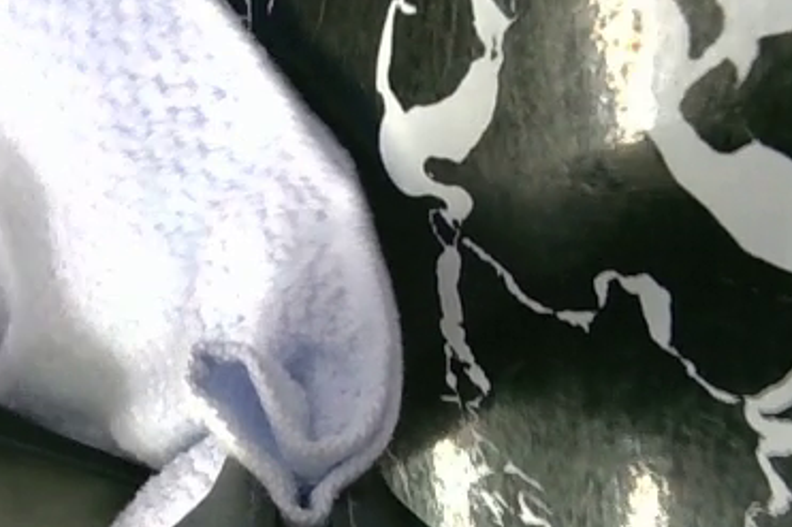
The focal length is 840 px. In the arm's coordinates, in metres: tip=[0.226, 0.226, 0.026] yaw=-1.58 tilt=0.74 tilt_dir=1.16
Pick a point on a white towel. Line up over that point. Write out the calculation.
White towel: pixel (54, 116)
Spot straight below the gripper: (364, 400)
Offset right in the image ≈ -0.060 m
Offset up in the image ≈ 0.047 m
Image right, in the arm's axes = (cos(yaw), sin(yaw)) = (cos(-1.58), sin(-1.58)) = (-0.009, -1.000)
Image up, in the arm's axes = (-sin(yaw), cos(yaw)) = (1.000, -0.009)
Move = offset right × image right + offset up × image up = -0.060 × (-0.009, -1.000) + 0.047 × (1.000, -0.009) = (0.048, 0.060) m
Target = tip + move = (0.226, 0.226) + (0.048, 0.060) = (0.274, 0.286) m
Distance to move = √(0.048² + 0.060²) = 0.077 m
Lined up before moving (within 0.02 m)? 0.077 ≥ 0.02, so no
